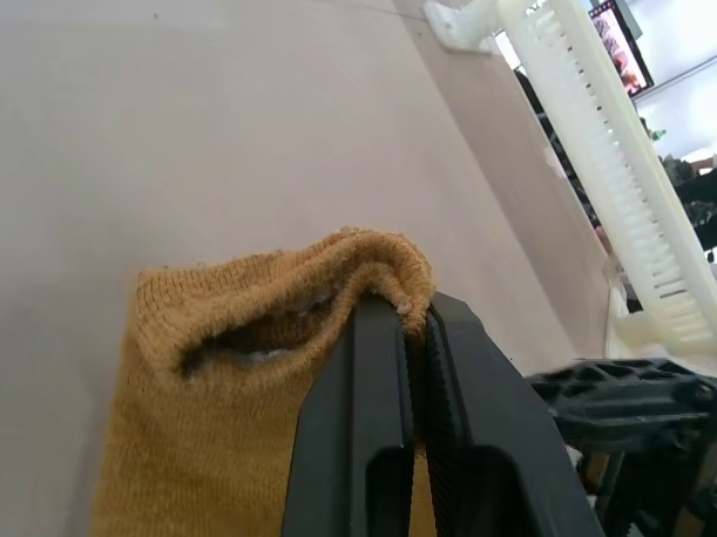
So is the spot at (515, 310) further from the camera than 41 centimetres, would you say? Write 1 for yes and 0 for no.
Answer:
0
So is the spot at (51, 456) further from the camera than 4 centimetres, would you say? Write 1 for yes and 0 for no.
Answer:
1
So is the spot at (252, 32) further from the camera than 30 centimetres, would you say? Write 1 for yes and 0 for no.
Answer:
0
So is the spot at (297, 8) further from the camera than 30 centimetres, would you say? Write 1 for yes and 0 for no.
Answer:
0
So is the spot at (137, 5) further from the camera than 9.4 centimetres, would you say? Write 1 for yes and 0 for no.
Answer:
1
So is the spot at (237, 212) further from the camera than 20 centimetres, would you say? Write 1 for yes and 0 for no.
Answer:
0
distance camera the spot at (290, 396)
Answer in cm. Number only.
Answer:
9.2
